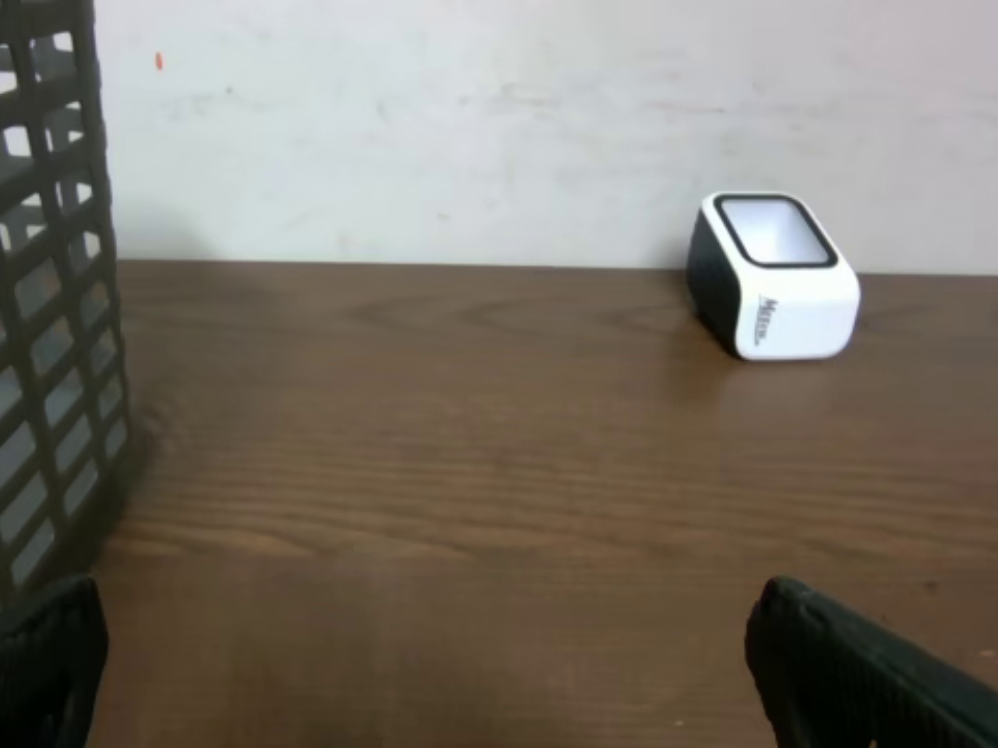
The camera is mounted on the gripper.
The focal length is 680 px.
> How much further along its pointing direction must the tool tip go to reach the level of the white barcode scanner @ (774,283)?
(1) 75 cm
(2) 17 cm
(3) 8 cm
(4) 36 cm
(4)
> What's the sideways correction so the jaws line up with the white barcode scanner @ (774,283)?
(1) 23 cm left
(2) 23 cm right
(2)
